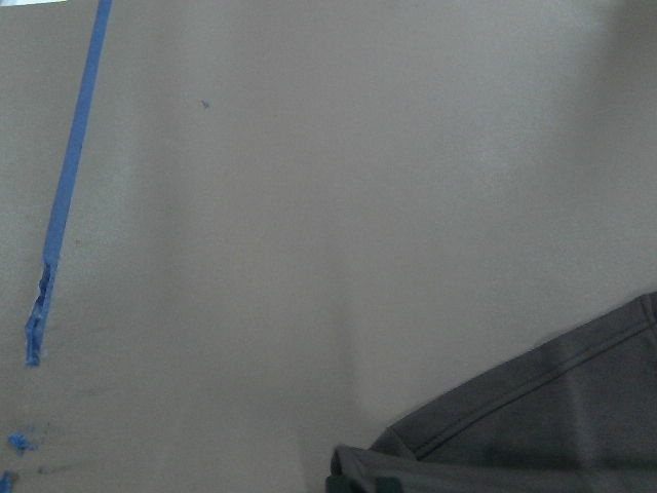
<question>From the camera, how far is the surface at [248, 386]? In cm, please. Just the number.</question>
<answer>22.5</answer>
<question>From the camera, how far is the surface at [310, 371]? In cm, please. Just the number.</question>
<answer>22.6</answer>
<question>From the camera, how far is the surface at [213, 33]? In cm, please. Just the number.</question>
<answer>31.5</answer>
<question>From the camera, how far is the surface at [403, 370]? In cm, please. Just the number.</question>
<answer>22.3</answer>
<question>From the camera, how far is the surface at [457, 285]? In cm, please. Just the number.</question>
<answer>23.8</answer>
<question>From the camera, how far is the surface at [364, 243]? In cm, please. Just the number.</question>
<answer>25.0</answer>
